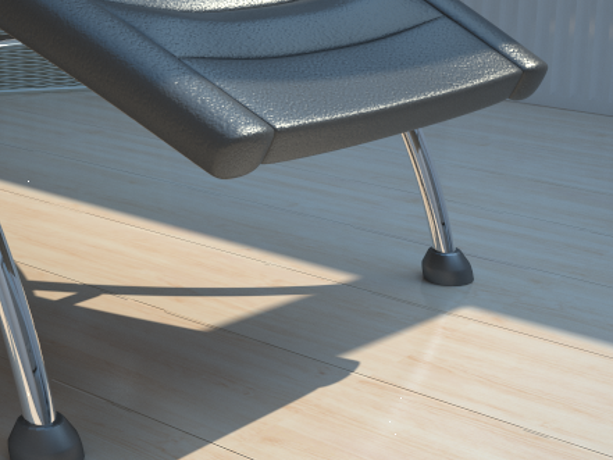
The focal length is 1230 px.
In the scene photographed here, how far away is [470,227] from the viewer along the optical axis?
2072 mm

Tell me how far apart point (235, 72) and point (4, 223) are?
3.01 feet

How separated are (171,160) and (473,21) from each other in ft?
3.38

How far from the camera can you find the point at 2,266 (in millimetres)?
1206

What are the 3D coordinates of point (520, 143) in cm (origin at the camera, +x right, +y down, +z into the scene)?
(47, -19, 270)

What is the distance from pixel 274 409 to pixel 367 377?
0.14 metres

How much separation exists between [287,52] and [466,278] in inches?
22.5

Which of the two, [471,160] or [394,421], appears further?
[471,160]

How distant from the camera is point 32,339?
1213 mm

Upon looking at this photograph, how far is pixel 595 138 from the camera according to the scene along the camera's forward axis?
2.78m

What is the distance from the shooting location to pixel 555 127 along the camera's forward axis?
288 centimetres

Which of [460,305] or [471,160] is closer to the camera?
[460,305]

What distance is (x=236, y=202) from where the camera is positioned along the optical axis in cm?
218

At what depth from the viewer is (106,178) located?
2322mm

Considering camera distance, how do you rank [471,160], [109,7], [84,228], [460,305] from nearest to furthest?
[109,7] → [460,305] → [84,228] → [471,160]

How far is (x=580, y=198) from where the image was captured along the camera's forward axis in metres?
2.27

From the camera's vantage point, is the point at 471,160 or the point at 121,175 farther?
the point at 471,160

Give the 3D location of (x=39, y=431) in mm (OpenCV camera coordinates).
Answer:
(-262, 198, 1206)

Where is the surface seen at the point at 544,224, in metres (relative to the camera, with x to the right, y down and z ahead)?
(0.40, -0.01, 2.10)

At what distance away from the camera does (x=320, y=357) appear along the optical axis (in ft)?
4.96

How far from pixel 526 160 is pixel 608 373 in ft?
3.64

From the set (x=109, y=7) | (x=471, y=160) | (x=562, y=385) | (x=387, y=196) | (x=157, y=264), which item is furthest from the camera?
(x=471, y=160)

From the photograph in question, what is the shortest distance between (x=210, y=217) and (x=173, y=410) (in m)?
0.77
